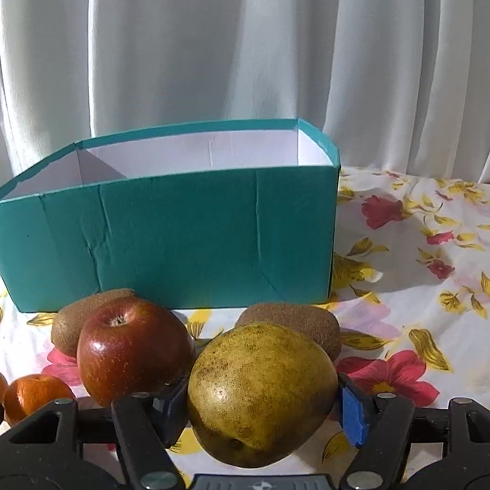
the pear at pixel (263, 385) how wide
=> About 4.6cm across.
What's the depth of the pear at pixel (263, 385) in this frame?
=> The pear at pixel (263, 385) sits about 10.2cm away.
Hey, which is nearer the camera, the box or the flowered cloth at pixel (463, 289)?
=> The box is closest.
